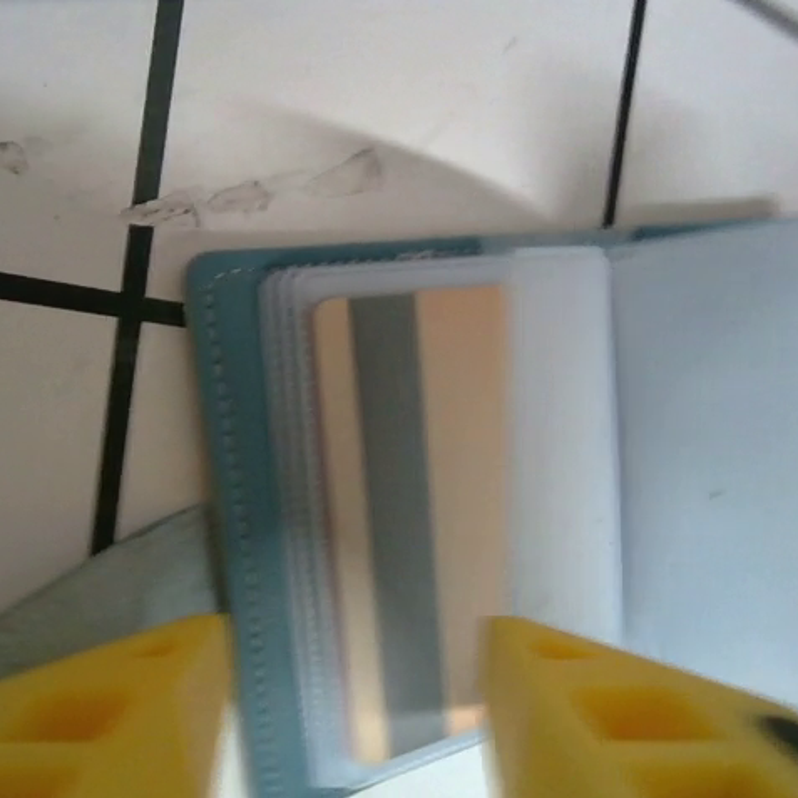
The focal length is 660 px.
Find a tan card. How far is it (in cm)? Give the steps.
Position in the image: (407, 519)
Edge pixels: (408, 294), (427, 744)
Span in the image = √((427 - 408)² + (744 - 294)²) = 450 px
Physical span ≈ 8.5 cm
Depth = focal length · physical span / span in the image = 660 · 8.5 / 450 = 12.5 cm
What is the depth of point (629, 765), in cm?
5.8
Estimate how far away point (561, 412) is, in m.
0.132
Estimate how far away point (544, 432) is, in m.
0.131
